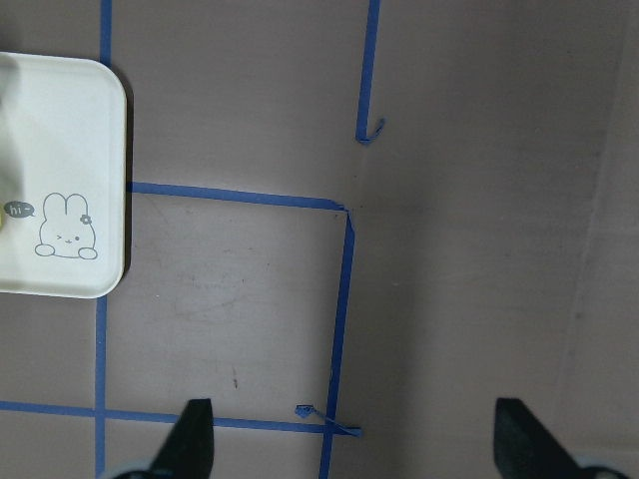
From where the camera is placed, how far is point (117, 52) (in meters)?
0.422

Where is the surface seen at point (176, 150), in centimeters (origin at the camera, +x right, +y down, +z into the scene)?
(-13.8, -8.7, 43.8)

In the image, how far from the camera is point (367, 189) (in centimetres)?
45.0

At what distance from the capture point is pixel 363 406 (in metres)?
0.490

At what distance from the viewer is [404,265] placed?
46.4 centimetres

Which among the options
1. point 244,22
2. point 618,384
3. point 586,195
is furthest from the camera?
point 618,384

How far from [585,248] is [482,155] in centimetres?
14.5

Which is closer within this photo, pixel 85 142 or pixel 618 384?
pixel 85 142

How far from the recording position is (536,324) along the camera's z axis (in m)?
0.479

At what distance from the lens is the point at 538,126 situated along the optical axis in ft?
1.454

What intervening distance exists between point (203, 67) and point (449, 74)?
22.9 centimetres

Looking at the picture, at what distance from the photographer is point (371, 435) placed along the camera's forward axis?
19.55 inches

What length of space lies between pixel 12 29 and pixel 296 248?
1.068 ft

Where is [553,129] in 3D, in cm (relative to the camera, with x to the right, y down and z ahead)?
(22.2, -10.8, 44.4)

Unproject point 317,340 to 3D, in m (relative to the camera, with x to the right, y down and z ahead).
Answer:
(-0.005, 0.102, 0.476)

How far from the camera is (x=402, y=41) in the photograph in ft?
1.398

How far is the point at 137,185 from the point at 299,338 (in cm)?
21.9

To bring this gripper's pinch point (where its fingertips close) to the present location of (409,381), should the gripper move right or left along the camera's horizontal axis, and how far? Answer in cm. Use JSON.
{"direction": "right", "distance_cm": 8.0}

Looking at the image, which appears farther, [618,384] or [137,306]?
[618,384]

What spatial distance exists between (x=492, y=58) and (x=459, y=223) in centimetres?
15.6

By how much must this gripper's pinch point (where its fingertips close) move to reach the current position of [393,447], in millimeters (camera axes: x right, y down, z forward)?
(65, 165, 339)

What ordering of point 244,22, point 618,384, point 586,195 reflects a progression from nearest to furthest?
point 244,22 < point 586,195 < point 618,384

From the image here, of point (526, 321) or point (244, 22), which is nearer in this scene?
point (244, 22)

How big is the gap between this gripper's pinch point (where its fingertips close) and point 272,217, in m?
0.309

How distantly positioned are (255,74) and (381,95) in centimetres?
11.9

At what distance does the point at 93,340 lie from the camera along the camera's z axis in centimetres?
46.9

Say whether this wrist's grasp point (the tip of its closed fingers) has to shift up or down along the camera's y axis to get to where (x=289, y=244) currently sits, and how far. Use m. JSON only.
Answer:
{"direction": "up", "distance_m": 0.054}
